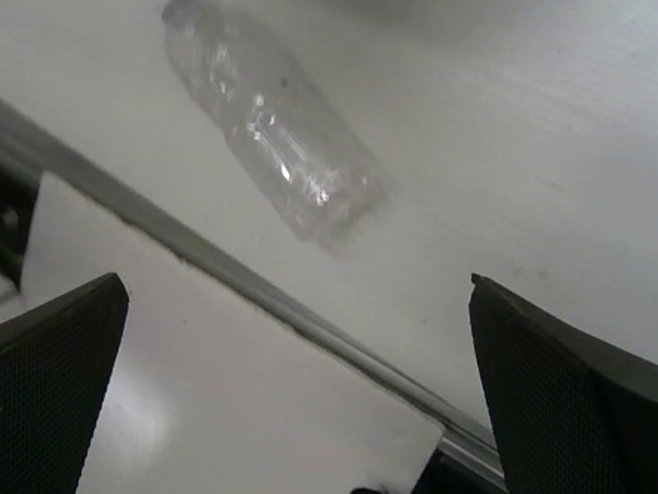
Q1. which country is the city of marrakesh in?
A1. morocco

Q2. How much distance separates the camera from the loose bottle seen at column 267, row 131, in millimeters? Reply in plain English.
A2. The loose bottle seen at column 267, row 131 appears at a camera distance of 360 millimeters.

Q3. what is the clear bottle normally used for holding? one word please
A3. drinks

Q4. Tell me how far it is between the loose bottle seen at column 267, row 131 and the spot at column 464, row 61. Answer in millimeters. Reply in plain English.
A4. As the crow flies, the loose bottle seen at column 267, row 131 to the spot at column 464, row 61 is 127 millimeters.

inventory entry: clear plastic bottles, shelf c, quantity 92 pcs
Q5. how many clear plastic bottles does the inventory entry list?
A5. the entry lists 92 pcs.

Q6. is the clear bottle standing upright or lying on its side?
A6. it's lying on its side.

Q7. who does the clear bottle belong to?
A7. i can't tell from the photo who owns the bottle.

